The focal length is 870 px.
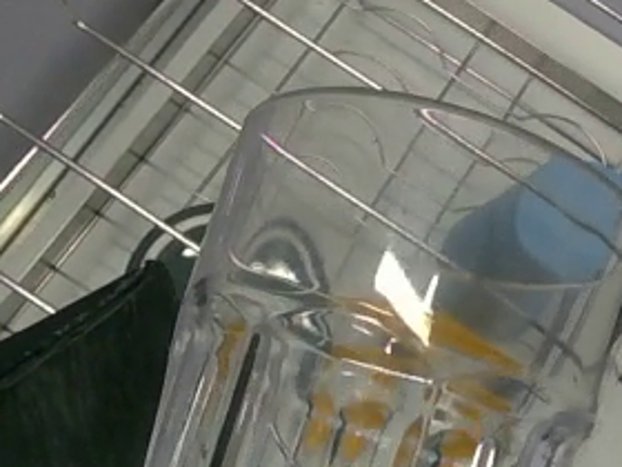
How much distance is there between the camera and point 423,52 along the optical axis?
573 millimetres

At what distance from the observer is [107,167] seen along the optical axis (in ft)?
1.811

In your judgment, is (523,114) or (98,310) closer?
(98,310)

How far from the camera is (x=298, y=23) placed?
1.894 feet

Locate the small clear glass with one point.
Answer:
(376, 428)

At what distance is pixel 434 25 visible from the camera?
57.9 centimetres

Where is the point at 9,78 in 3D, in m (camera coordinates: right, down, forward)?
(-0.162, -0.085, 0.495)

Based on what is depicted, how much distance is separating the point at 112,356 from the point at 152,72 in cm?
43.6

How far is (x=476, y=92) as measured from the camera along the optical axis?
0.566 m

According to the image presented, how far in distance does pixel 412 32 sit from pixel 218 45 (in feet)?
0.418

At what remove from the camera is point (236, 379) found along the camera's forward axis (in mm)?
158

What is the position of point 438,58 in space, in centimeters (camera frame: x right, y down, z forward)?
(8.5, -11.6, 57.0)

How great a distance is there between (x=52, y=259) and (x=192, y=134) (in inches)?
4.39

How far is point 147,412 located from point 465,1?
48.0 centimetres

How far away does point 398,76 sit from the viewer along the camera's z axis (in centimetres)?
56.9

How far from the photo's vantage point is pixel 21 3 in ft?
1.546
